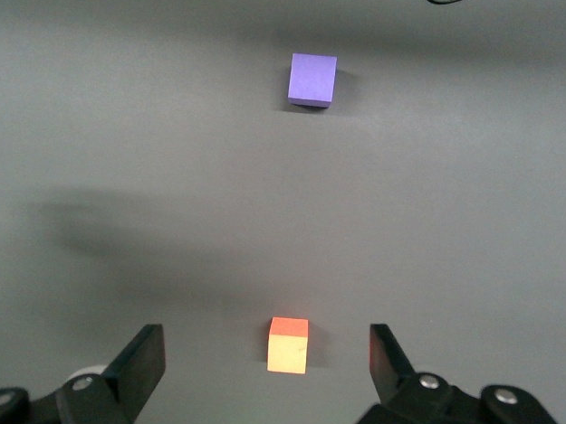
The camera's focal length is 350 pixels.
- The orange block — depth in mm? Digits only.
= 540
- Where in the image do you see the purple block, and how far from the camera (in mm)?
= (312, 79), 481 mm
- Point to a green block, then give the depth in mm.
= not in the image
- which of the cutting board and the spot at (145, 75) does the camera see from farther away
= not in view
